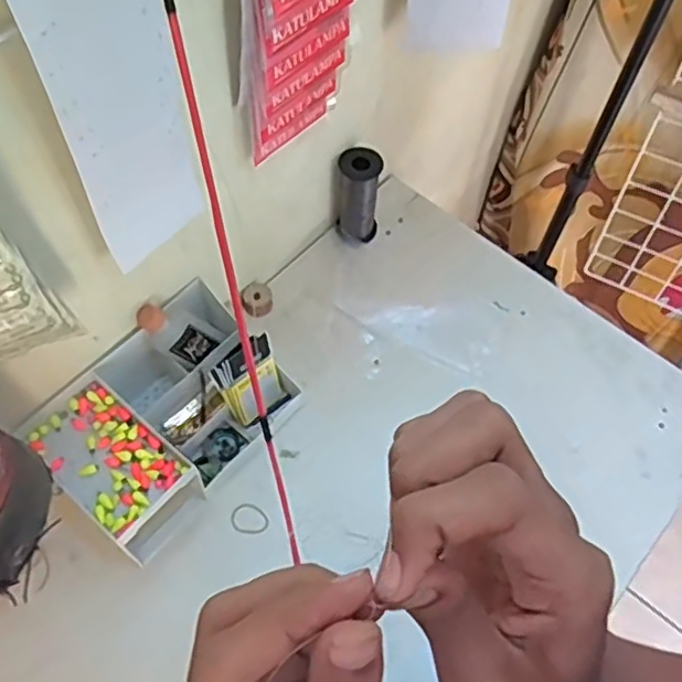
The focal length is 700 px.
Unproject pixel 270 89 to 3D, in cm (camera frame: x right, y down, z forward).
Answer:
(-5.7, -20.4, 57.1)

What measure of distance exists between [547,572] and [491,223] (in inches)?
46.69

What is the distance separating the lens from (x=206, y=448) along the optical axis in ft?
2.330

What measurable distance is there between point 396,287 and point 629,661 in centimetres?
58.1

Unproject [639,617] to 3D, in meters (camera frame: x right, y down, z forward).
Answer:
(0.552, 0.511, 1.299)

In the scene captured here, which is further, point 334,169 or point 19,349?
point 334,169

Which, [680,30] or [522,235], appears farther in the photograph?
[522,235]

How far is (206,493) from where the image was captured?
0.684 meters

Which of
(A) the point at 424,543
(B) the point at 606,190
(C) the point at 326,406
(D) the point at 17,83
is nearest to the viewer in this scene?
(A) the point at 424,543

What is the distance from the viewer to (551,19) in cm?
101.1

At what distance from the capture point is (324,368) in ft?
2.515

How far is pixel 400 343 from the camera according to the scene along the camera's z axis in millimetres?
786

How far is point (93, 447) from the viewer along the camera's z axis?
63.1 cm

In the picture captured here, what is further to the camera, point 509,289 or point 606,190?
point 606,190

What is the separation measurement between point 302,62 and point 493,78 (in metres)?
0.486

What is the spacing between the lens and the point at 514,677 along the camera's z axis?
0.703ft

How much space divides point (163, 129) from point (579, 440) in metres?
0.516

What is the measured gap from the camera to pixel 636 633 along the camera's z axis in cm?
128.3

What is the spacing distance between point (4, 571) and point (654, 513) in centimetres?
59.7

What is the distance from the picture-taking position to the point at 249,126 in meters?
0.605

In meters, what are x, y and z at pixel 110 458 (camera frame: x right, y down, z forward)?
(-0.205, 0.105, 0.627)

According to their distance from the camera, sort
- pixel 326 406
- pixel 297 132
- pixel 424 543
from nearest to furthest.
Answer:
pixel 424 543 → pixel 297 132 → pixel 326 406

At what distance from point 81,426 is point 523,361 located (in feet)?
1.514
